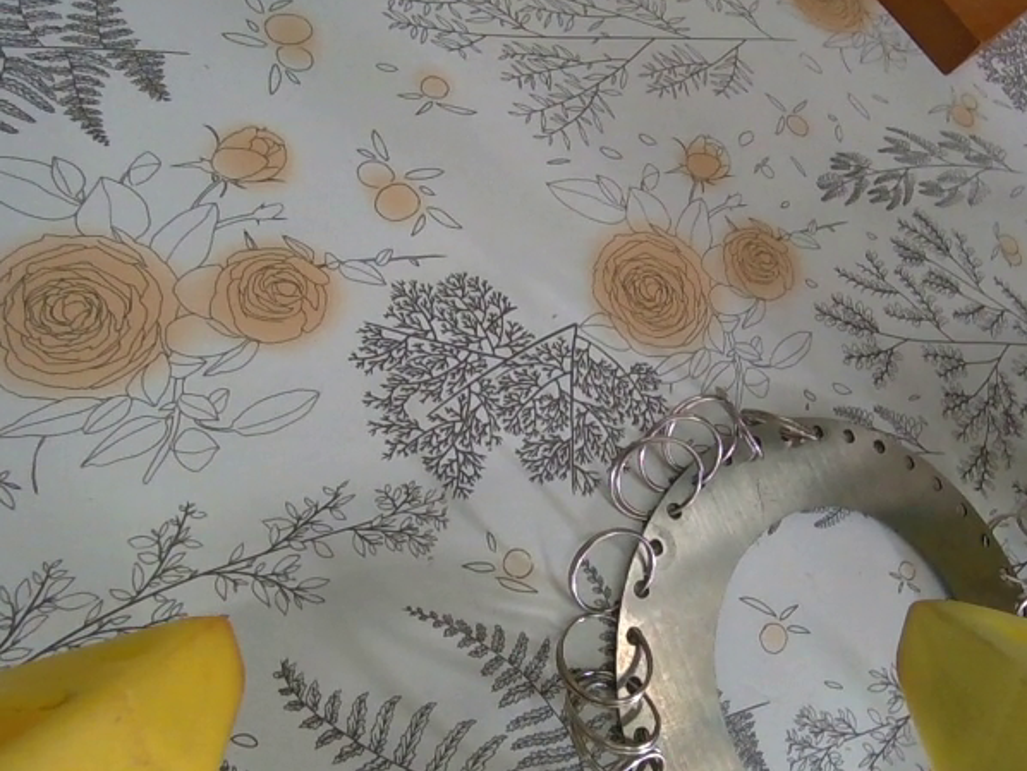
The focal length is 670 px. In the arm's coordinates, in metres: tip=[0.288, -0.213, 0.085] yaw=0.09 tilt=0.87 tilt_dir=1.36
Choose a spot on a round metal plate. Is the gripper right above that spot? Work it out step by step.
Round metal plate: pixel (856, 469)
Spot straight below the gripper: (469, 646)
Error right in the image ≈ 0.117 m
Error up in the image ≈ 0.050 m
Image right, in the arm's axes = (cos(yaw), sin(yaw)) = (cos(0.09), sin(0.09)) = (0.996, 0.090)
Image up, in the arm's axes = (-sin(yaw), cos(yaw)) = (-0.090, 0.996)
Move = error right * image right + error up * image up = 0.117 * (0.996, 0.090) + 0.050 * (-0.090, 0.996) = (0.112, 0.060) m
Goal = tip + move = (0.288, -0.213) + (0.112, 0.060) = (0.400, -0.153) m
Distance to move = sqrt(0.112^2 + 0.060^2) = 0.127 m
Lined up (within 0.02 m)? 0.127 >= 0.02, so no
